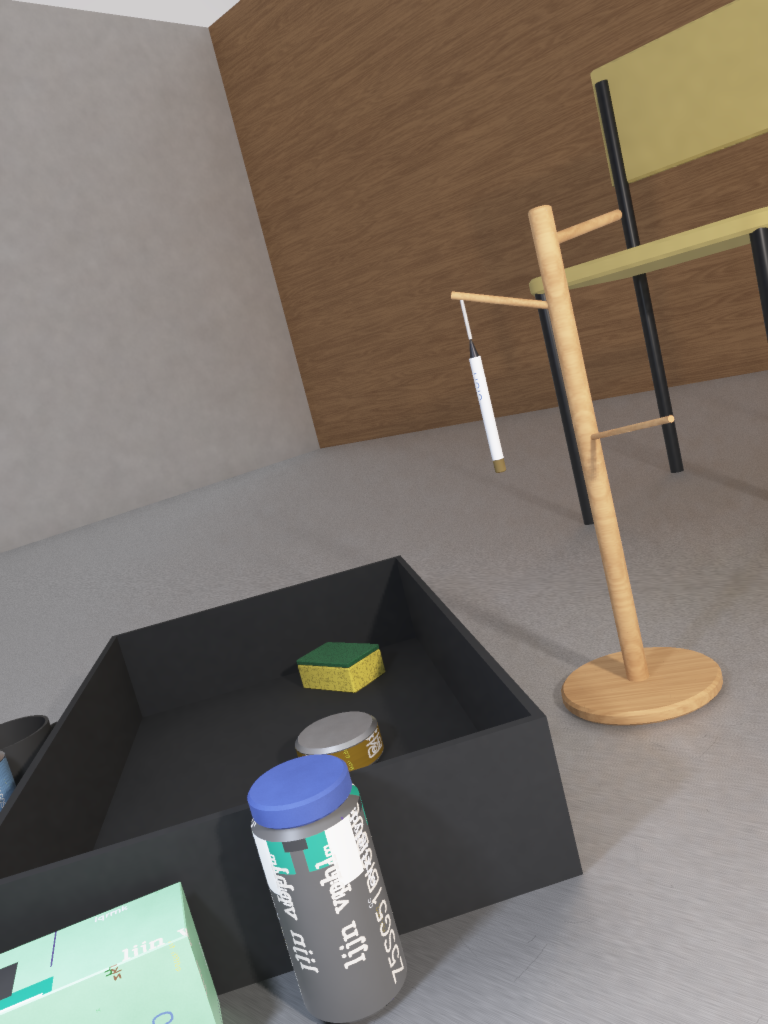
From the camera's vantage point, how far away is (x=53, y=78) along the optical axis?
4118 millimetres

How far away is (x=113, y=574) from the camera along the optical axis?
2.38 meters

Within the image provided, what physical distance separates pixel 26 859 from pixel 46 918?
0.12 m

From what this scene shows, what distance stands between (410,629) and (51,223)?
12.134ft

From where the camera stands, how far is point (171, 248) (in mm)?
4533

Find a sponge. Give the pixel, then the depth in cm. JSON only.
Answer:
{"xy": [341, 666], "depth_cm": 101.1}

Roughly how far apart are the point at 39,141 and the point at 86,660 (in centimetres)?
346.9

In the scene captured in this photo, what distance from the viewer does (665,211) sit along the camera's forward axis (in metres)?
3.37

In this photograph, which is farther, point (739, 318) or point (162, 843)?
point (739, 318)

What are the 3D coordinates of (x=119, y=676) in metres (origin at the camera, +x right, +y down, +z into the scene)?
(-0.335, 0.209, 1.057)

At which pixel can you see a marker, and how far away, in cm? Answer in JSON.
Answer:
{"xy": [486, 410], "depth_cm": 80.5}

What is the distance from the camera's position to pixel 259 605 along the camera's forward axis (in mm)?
1122

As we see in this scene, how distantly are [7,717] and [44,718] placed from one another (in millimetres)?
497

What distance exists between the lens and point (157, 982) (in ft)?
1.54

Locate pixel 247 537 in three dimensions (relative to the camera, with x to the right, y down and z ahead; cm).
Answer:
(-39.8, 7.4, 243.4)

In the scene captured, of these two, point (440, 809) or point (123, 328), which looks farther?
point (123, 328)

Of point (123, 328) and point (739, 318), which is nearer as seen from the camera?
point (739, 318)

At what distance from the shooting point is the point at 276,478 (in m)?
3.99

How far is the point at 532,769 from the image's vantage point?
22.20 inches
